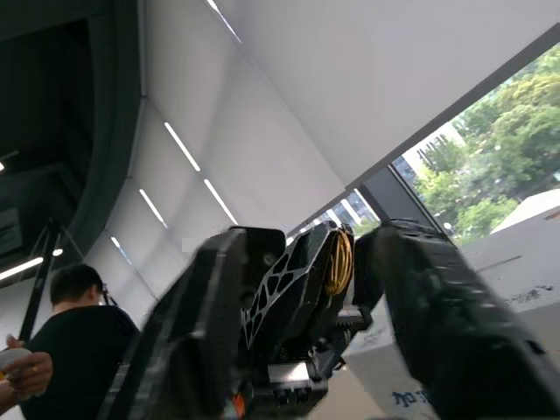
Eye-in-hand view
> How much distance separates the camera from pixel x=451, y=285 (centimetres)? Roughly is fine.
Approx. 6 cm
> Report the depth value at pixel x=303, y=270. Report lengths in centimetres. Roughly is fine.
Approx. 11 cm
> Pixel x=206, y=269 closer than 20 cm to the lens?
Yes
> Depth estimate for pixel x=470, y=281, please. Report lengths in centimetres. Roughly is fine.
Approx. 7 cm
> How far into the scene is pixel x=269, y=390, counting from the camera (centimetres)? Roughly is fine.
Approx. 12 cm
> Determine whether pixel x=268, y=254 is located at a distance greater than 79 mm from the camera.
Yes
